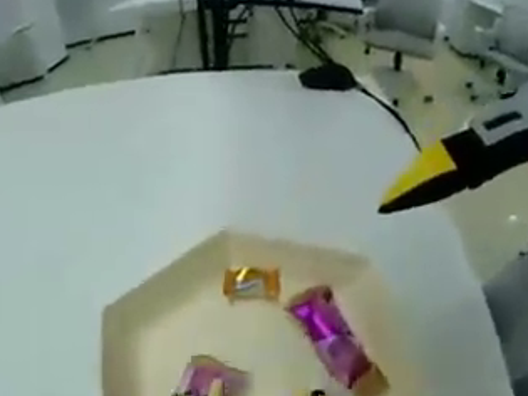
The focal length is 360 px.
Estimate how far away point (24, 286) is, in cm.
29.0
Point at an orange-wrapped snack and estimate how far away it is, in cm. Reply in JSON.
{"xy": [248, 281], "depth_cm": 26.6}
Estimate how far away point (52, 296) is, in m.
0.28
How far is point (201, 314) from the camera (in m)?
0.26
